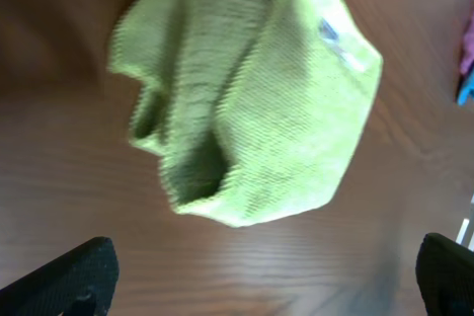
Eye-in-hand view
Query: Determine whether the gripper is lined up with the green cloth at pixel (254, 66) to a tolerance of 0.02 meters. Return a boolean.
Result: False
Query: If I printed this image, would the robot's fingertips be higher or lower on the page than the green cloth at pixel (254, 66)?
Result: Lower
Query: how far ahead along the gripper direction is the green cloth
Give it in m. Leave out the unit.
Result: 0.07
